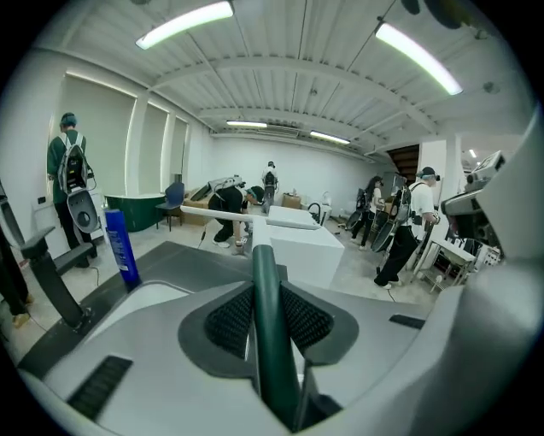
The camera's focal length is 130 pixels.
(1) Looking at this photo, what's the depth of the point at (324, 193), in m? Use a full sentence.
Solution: The camera sees the point at (324, 193) at a depth of 4.73 m.
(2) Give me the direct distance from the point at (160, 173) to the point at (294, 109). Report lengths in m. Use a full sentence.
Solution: Between the point at (160, 173) and the point at (294, 109), the distance is 3.80 m.
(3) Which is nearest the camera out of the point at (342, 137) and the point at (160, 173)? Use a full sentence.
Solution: The nearer to the camera, of the point at (342, 137) and the point at (160, 173), is the point at (160, 173).
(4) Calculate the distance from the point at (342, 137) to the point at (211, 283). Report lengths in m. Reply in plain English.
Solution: Straight-line distance, the point at (342, 137) to the point at (211, 283): 4.74 m.
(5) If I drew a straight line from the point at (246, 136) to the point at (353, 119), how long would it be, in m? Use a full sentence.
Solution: The distance of the point at (246, 136) from the point at (353, 119) is about 3.42 m.
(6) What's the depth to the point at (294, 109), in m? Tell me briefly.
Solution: The camera depth at the point at (294, 109) is 2.70 m.
